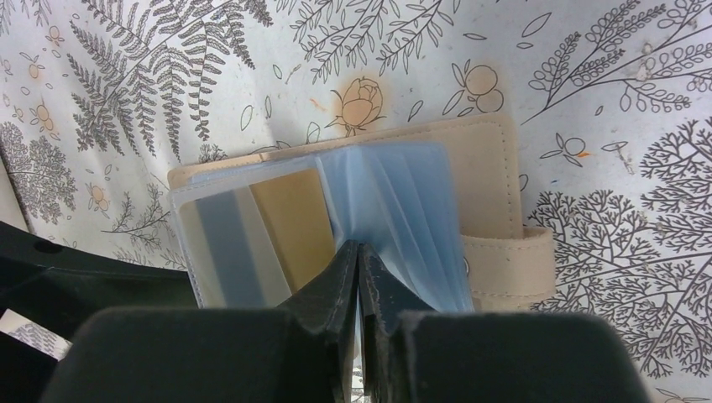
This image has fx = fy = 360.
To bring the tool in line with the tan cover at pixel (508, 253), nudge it right.
